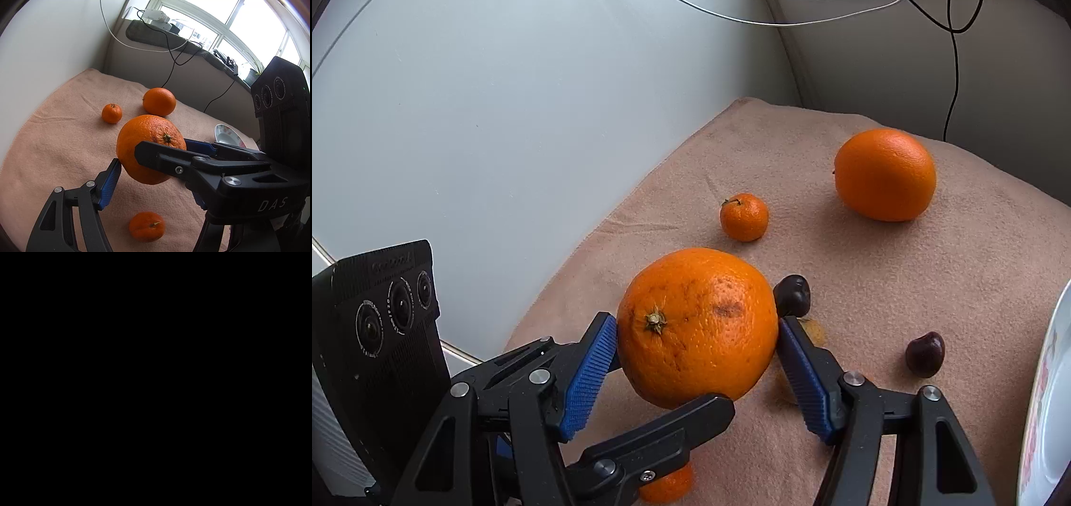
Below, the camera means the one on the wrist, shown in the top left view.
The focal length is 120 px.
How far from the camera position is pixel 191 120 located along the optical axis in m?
0.320

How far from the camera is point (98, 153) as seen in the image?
0.159m

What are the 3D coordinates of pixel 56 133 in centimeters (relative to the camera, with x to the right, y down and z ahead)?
(-15.2, 0.8, 14.3)

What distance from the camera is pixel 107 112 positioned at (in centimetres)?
19.0

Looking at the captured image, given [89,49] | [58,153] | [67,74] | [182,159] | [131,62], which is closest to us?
[182,159]

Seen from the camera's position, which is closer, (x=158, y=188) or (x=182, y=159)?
(x=182, y=159)

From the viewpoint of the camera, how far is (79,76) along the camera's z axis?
0.838 ft

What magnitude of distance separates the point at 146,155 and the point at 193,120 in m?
0.272

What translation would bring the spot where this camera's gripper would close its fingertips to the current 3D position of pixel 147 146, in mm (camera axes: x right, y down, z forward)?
(-3, -22, -48)

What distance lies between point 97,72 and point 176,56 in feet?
0.941

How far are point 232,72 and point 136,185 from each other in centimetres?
55.5

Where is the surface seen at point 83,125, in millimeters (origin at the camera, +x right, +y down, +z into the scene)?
(-118, -6, 177)

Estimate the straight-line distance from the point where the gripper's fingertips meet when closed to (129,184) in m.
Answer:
0.053

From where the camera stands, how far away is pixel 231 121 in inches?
22.52

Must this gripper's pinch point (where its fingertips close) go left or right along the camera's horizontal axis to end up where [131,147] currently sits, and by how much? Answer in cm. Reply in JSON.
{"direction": "left", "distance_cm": 1.8}

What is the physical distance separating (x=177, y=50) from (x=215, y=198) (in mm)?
461

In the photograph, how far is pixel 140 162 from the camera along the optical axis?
8.5cm

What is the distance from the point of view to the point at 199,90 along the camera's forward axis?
1.525ft

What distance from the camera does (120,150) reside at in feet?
0.333

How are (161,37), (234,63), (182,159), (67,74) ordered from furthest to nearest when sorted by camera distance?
(234,63) → (161,37) → (67,74) → (182,159)

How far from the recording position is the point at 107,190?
0.245 feet

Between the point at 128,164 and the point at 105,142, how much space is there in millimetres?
95

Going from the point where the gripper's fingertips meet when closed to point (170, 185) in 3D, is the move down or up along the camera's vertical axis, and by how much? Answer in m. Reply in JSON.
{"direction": "down", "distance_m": 0.053}

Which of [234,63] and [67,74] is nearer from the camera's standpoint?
[67,74]

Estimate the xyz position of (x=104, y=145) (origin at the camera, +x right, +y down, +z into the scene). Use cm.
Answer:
(-7.5, 2.5, 17.2)

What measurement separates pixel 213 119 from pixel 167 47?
1.022 feet

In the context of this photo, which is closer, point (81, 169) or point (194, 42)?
point (81, 169)
